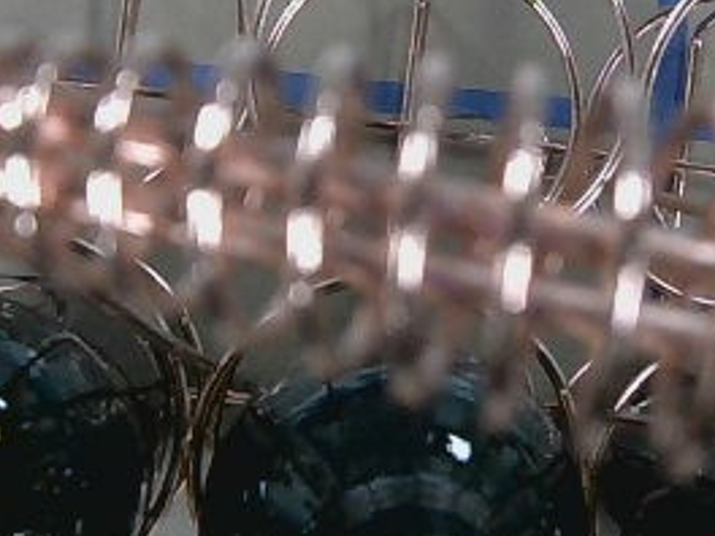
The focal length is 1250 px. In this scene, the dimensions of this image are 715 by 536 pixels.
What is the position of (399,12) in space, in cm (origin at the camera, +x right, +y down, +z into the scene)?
(1.3, -7.9, 38.4)

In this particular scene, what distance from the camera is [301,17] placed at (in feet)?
1.258

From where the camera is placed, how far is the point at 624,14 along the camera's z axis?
0.383m

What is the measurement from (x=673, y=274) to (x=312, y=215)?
0.067 ft

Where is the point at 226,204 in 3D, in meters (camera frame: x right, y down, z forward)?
(-0.007, -0.003, 0.067)

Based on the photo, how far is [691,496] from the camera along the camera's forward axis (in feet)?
0.789

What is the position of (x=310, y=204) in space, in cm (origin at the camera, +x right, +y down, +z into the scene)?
(-0.2, -0.3, 6.7)

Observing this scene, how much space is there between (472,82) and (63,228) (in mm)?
325

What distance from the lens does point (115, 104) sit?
69mm

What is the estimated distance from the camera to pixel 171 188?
0.220 feet

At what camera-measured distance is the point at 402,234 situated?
66 mm

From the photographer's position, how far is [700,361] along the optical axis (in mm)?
71

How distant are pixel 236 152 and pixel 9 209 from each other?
1.3 cm

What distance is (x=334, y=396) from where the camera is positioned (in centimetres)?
22.0

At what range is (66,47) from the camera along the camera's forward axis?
0.382 meters
